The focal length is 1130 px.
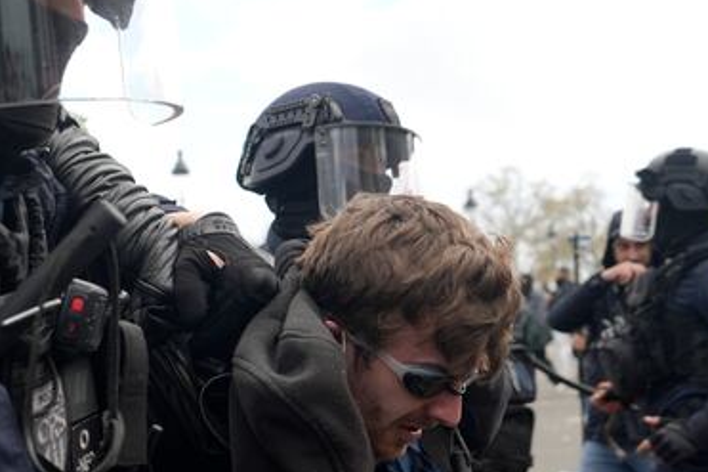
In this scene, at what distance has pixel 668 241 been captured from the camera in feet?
14.7

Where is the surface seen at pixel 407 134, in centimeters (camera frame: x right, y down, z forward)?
(14, -27, 315)

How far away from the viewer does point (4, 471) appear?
3.76ft

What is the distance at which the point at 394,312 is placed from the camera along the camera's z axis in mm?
1857

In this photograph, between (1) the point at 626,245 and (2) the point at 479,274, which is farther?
(1) the point at 626,245

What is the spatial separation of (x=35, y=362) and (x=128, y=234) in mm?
626

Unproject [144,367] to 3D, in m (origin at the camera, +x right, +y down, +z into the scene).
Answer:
(-0.30, 0.19, 1.58)

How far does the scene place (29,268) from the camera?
63.5 inches

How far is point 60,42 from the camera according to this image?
1.51 meters

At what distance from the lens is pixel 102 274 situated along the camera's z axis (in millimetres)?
1746

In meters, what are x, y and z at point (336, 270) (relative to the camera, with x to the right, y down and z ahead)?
(-0.03, 0.06, 1.87)

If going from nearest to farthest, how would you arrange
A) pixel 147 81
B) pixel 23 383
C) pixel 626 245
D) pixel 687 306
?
1. pixel 23 383
2. pixel 147 81
3. pixel 687 306
4. pixel 626 245

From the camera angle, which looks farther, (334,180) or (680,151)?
(680,151)

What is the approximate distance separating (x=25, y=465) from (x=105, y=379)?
1.12 feet

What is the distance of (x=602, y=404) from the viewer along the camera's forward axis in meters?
4.53

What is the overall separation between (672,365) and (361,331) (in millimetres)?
2703

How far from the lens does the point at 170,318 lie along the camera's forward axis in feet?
6.11

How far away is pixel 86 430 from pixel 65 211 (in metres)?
0.54

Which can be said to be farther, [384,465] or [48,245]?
[384,465]

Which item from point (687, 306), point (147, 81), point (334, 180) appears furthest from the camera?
point (687, 306)

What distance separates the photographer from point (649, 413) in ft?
14.4

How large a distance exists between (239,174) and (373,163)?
49 cm

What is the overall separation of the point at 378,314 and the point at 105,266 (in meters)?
0.45
